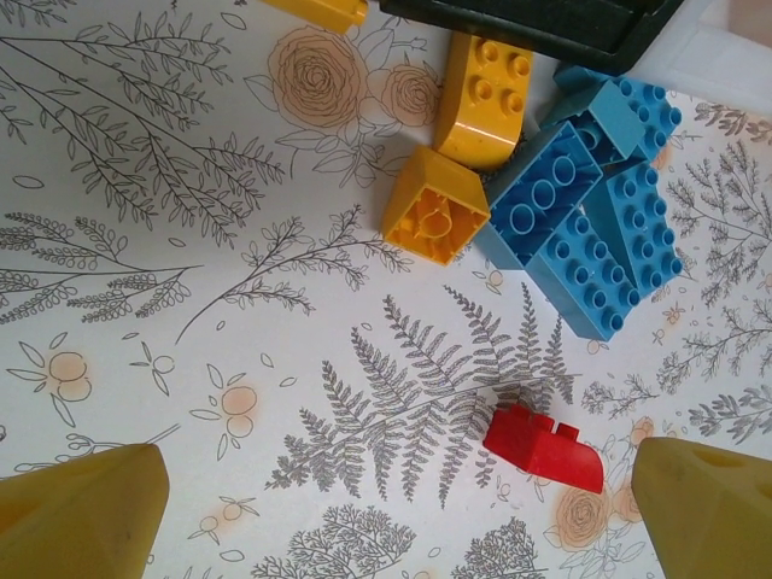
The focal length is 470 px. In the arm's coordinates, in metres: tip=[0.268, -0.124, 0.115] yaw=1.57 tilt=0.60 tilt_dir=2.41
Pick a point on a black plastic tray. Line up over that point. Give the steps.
Black plastic tray: pixel (601, 35)
Spot straight below the gripper: (291, 375)
Gap right in the picture ≈ 0.122 m
Gap up in the picture ≈ 0.137 m
Picture right, in the arm's axes = (cos(yaw), sin(yaw)) = (cos(1.57), sin(1.57)) = (0.001, 1.000)
Picture up, in the arm's axes = (-sin(yaw), cos(yaw)) = (-1.000, 0.001)
Move = gap right × picture right + gap up × picture up = 0.122 × (0.001, 1.000) + 0.137 × (-1.000, 0.001) = (-0.137, 0.122) m
Target = tip + move = (0.268, -0.124) + (-0.137, 0.122) = (0.131, -0.002) m
Distance to move = √((-0.137)² + 0.122²) = 0.183 m
Lined up before moving (within 0.02 m)? 0.183 ≥ 0.02, so no
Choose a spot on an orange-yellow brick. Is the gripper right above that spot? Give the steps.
Orange-yellow brick: pixel (486, 72)
Spot straight below the gripper: (291, 375)
Gap right in the picture ≈ 0.078 m
Gap up in the picture ≈ 0.122 m
Picture right, in the arm's axes = (cos(yaw), sin(yaw)) = (cos(1.57), sin(1.57)) = (0.001, 1.000)
Picture up, in the arm's axes = (-sin(yaw), cos(yaw)) = (-1.000, 0.001)
Move = gap right × picture right + gap up × picture up = 0.078 × (0.001, 1.000) + 0.122 × (-1.000, 0.001) = (-0.122, 0.078) m
Target = tip + move = (0.268, -0.124) + (-0.122, 0.078) = (0.146, -0.046) m
Distance to move = √((-0.122)² + 0.078²) = 0.145 m
Lined up (within 0.02 m)? 0.145 ≥ 0.02, so no
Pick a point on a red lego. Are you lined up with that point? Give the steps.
Red lego: pixel (521, 437)
Spot straight below the gripper: (291, 375)
Gap right in the picture ≈ 0.095 m
Gap up in the picture ≈ -0.034 m
Picture right, in the arm's axes = (cos(yaw), sin(yaw)) = (cos(1.57), sin(1.57)) = (0.001, 1.000)
Picture up, in the arm's axes = (-sin(yaw), cos(yaw)) = (-1.000, 0.001)
Move = gap right × picture right + gap up × picture up = 0.095 × (0.001, 1.000) + (-0.034) × (-1.000, 0.001) = (0.034, 0.095) m
Target = tip + move = (0.268, -0.124) + (0.034, 0.095) = (0.302, -0.029) m
Distance to move = √(0.034² + 0.095²) = 0.101 m
Lined up (within 0.02 m)? 0.101 ≥ 0.02, so no
